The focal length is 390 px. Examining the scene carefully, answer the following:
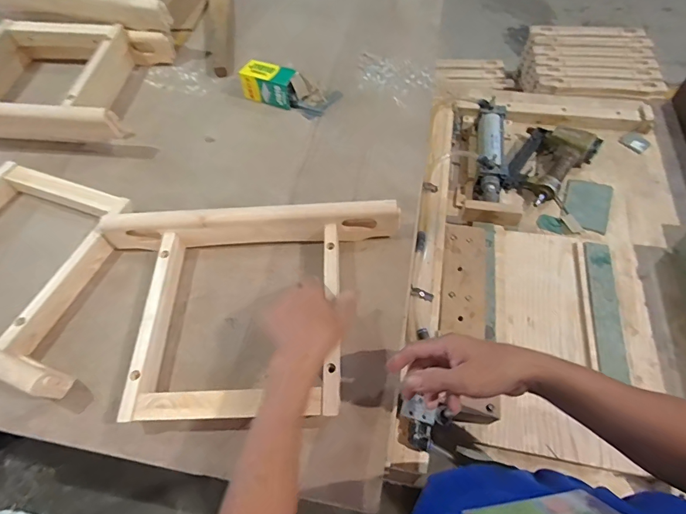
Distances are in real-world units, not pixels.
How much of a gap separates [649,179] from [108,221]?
1.149 m

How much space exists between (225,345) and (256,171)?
0.362 meters

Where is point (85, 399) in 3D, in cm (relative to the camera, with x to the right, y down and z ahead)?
(-37.6, 20.8, 57.0)

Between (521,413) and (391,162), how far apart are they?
506mm

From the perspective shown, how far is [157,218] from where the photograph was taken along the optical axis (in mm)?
640

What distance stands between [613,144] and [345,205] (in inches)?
29.59

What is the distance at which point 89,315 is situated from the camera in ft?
2.124

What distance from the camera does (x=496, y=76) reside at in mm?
2026

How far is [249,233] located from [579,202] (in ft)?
2.369

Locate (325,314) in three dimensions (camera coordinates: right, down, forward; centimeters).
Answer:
(-2.2, 7.2, 48.2)

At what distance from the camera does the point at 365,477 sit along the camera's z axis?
49.8 cm

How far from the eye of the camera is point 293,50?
38.55 inches

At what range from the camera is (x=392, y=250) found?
66.9cm

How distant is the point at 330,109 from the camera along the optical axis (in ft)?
2.821

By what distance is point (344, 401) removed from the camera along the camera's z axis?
1.790 ft

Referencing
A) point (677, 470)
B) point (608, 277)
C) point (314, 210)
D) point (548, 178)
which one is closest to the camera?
point (677, 470)

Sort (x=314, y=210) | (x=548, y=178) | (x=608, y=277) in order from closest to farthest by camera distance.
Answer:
(x=314, y=210), (x=608, y=277), (x=548, y=178)

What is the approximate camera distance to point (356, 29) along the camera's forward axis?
40.14 inches

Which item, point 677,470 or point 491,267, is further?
point 491,267

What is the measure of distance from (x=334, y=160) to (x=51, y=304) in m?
0.541

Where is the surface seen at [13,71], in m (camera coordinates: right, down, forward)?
(-0.787, -0.443, 0.932)

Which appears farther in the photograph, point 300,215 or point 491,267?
point 491,267
